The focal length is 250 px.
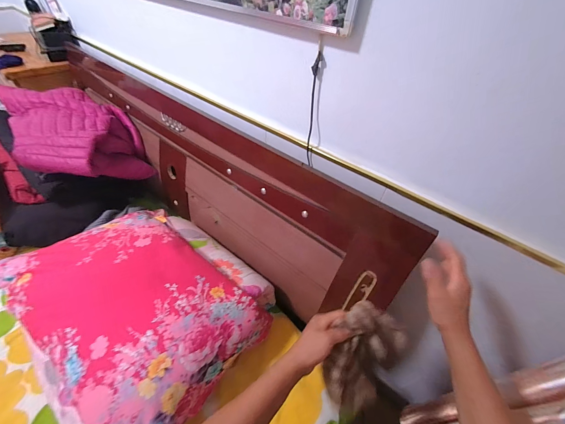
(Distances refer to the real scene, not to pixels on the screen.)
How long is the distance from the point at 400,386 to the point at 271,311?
66.4cm

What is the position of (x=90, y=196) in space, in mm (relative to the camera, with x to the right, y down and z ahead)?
(-776, -61, 1022)

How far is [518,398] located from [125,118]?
4.877 ft

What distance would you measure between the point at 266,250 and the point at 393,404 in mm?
882

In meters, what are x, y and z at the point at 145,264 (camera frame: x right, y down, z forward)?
(-0.366, 0.142, 0.673)

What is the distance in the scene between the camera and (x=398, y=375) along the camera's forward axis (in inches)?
40.25

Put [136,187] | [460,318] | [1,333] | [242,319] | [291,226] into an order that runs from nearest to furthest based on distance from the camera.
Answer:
[460,318]
[242,319]
[291,226]
[1,333]
[136,187]

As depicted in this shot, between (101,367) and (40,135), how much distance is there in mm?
805

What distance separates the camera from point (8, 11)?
171.5 centimetres

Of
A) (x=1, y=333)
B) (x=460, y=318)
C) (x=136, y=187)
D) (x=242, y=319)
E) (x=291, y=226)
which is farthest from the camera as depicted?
(x=136, y=187)

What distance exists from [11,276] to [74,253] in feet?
0.509

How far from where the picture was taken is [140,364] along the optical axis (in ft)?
1.750

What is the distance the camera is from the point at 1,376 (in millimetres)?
712

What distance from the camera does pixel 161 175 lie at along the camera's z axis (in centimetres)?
110.5

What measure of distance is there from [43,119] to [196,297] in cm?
89.2

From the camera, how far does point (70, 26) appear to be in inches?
51.09

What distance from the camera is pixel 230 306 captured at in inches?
26.15

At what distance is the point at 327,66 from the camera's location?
1.913ft

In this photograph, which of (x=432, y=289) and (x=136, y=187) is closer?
(x=432, y=289)

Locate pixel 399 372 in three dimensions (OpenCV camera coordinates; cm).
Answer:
(48.3, 66.3, 101.5)

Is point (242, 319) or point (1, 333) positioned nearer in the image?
point (242, 319)

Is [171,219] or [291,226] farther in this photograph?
[171,219]

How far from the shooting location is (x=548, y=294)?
1.524 ft
